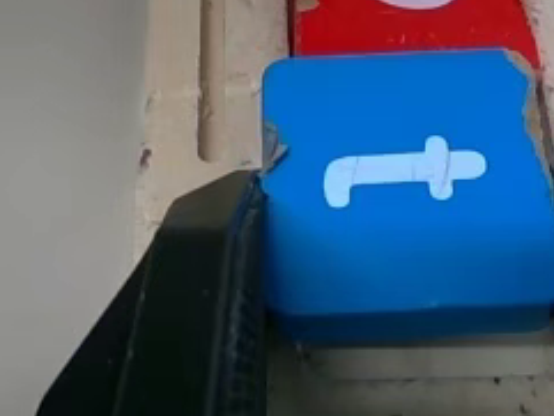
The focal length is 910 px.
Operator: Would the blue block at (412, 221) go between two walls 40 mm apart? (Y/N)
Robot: Y
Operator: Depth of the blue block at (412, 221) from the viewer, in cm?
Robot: 8.9
